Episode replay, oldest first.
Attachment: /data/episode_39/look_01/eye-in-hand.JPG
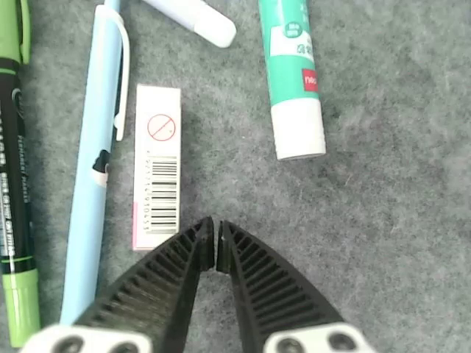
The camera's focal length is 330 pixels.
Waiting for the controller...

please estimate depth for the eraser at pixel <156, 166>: Around 117 mm
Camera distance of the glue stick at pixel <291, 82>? Around 128 mm
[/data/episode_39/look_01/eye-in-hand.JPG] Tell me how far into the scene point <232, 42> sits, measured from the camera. Around 143 mm
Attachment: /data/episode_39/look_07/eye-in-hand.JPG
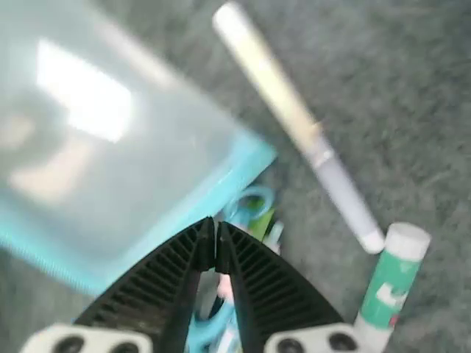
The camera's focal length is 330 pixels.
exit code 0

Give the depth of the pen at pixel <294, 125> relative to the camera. Around 155 mm
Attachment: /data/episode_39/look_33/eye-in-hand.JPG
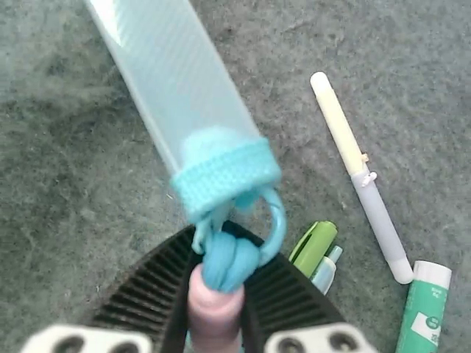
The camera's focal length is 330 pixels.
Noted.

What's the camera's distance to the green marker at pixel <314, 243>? Around 193 mm
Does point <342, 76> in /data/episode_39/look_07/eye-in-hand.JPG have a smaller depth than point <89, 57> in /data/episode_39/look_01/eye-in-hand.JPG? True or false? False
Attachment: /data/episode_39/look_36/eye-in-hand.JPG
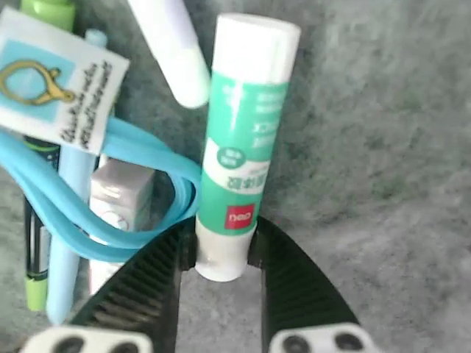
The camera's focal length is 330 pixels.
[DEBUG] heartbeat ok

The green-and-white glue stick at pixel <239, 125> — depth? Around 85 mm
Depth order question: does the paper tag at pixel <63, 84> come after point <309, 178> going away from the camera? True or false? False
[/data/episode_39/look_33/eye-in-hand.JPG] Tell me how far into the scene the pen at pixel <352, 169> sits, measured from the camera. Around 210 mm
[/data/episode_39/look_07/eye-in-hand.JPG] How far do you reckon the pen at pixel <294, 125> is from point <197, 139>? Around 48 mm
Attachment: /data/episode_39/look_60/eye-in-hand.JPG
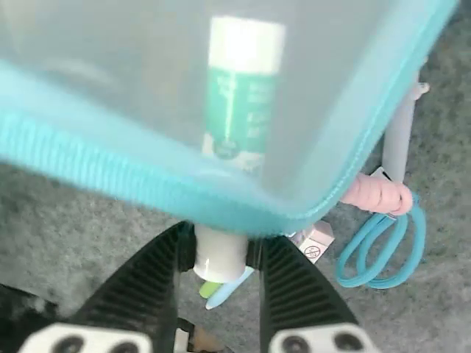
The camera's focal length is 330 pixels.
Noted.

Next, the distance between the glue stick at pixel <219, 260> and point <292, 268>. Around 30 mm
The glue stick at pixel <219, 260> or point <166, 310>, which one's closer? Point <166, 310>
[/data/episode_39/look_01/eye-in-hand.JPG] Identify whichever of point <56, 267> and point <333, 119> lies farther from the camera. Point <333, 119>
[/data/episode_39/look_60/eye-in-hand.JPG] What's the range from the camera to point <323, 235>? Around 200 mm
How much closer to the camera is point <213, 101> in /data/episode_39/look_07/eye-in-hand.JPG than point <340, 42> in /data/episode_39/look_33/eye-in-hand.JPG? 81 mm
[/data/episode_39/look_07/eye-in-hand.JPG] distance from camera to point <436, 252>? Around 188 mm
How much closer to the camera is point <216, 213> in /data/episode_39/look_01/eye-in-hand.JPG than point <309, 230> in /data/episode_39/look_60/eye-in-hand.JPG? 69 mm
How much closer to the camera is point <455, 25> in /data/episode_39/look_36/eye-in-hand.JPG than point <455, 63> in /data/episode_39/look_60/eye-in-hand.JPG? 82 mm
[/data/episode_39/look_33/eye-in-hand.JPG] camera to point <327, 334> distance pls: Around 77 mm
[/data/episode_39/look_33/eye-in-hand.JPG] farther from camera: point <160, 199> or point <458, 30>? Point <458, 30>
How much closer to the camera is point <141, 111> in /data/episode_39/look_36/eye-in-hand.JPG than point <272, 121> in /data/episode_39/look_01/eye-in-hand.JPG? 37 mm
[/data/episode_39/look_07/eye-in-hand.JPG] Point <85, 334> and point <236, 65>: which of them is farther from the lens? Point <236, 65>
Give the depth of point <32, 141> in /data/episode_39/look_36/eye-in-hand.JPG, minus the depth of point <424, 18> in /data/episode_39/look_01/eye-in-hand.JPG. -58 mm
